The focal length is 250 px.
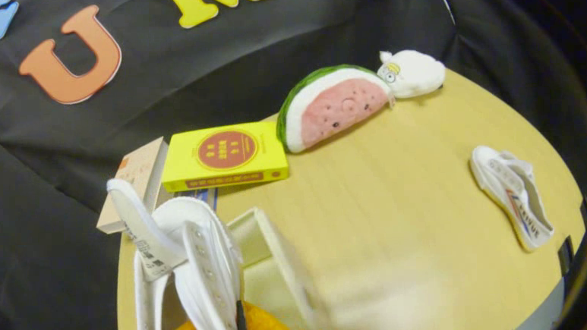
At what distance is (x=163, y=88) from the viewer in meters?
0.61

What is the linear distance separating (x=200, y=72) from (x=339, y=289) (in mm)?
699

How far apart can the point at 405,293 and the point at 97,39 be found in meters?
0.96

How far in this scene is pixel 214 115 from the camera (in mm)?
734

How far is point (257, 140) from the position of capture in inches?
21.55

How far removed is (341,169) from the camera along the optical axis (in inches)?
19.87

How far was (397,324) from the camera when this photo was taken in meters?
0.26

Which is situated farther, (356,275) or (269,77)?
(269,77)

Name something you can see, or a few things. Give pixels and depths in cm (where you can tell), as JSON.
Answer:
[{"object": "small white plush", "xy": [413, 73], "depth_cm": 51.9}, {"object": "watermelon plush", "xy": [332, 107], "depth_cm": 50.2}, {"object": "wooden table", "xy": [401, 237], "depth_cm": 36.5}, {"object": "white storage box", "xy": [271, 259]}, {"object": "brown carton", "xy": [137, 179], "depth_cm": 49.3}, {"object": "yellow carton", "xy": [225, 157], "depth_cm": 50.5}]

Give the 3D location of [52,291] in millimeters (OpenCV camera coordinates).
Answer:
(-729, 435, 360)

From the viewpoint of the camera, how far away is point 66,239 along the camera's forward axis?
0.52 meters

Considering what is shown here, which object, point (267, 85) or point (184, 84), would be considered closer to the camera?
point (184, 84)

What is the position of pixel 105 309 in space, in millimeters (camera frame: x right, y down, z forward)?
(-642, 582, 515)

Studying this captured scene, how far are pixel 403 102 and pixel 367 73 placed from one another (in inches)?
5.88

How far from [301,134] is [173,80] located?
424mm

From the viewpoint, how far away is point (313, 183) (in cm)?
49.8

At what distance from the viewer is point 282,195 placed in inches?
19.59
